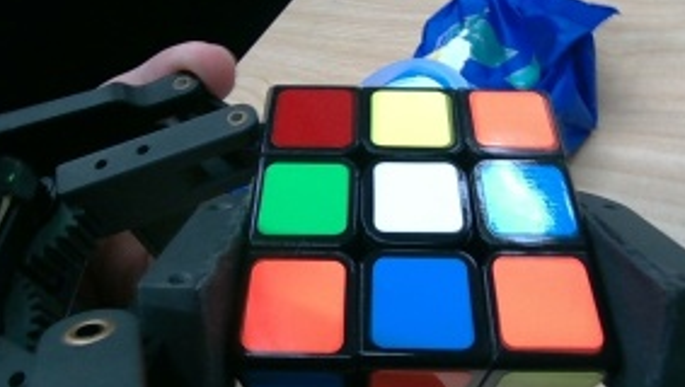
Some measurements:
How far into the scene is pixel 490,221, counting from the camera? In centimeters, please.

8.6 cm

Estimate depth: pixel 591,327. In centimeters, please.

7.5 cm

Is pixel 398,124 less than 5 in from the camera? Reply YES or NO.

YES

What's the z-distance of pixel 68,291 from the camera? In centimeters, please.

12.4 cm

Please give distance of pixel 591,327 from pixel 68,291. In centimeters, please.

11.2 cm

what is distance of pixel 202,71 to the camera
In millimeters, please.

141 mm

